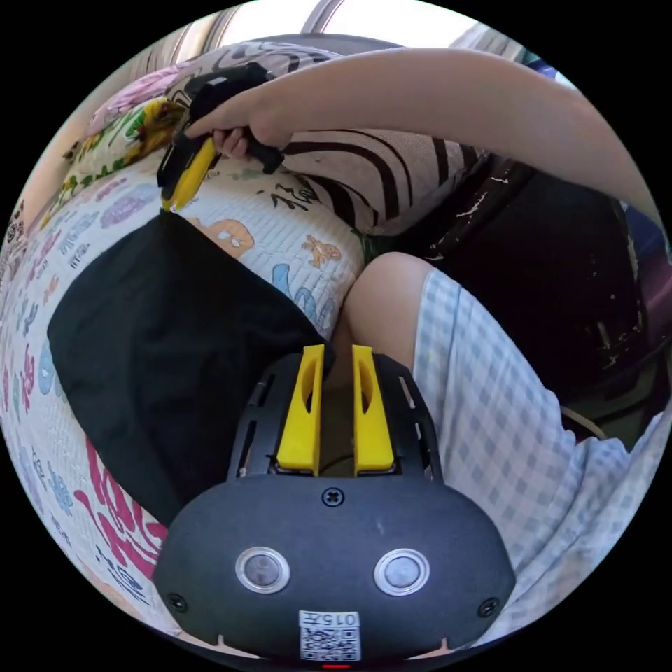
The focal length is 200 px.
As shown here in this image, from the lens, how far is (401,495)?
0.04 m

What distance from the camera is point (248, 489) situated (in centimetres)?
4.5

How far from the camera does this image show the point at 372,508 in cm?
4.1

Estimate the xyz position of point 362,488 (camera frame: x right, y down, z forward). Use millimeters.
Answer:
(7, 41, 46)

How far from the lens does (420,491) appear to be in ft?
0.14

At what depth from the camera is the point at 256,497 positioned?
0.04 metres

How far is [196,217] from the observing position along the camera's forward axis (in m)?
0.21

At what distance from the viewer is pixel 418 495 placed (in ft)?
0.14

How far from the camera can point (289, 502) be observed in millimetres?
43

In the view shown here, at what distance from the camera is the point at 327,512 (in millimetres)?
41
